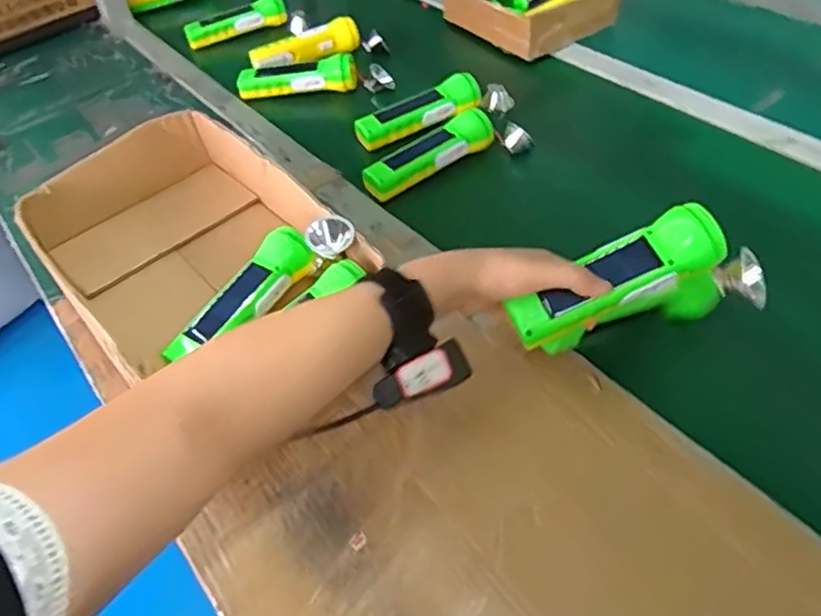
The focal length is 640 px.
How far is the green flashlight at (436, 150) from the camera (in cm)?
75.5
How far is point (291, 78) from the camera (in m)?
0.89
